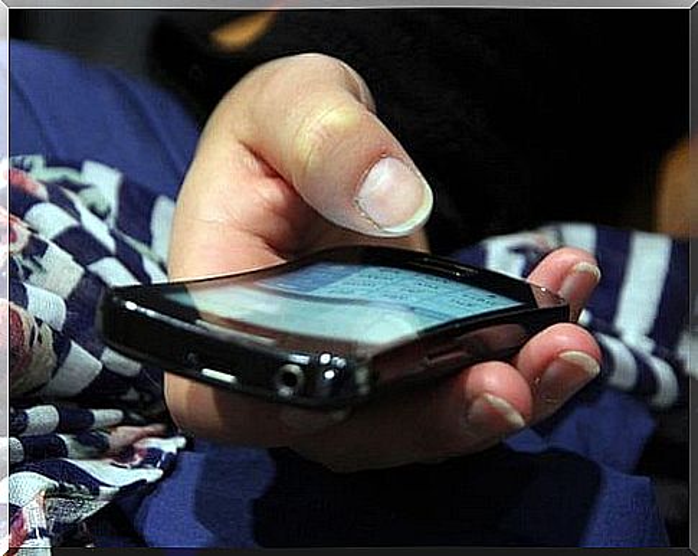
far object point (159,139) vs the black smartphone at (327,324) ... point (159,139)
distance between point (159,139) and the black smartphone at (327,324) ... 8.8 inches
farther of point (567,18) and point (95,284) ... point (567,18)
estimated depth of point (13,65) ... 25.8 inches
distance between point (13,65) and point (95,284) ... 5.3 inches
